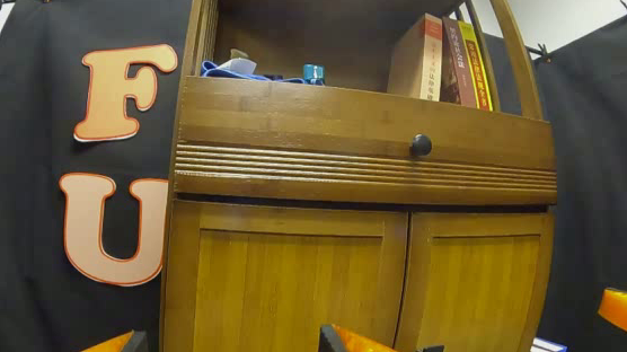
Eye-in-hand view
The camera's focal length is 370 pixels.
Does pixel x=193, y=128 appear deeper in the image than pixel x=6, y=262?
no
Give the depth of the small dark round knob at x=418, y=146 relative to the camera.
16.8 inches
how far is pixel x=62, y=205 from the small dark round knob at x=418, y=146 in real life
33.4 inches
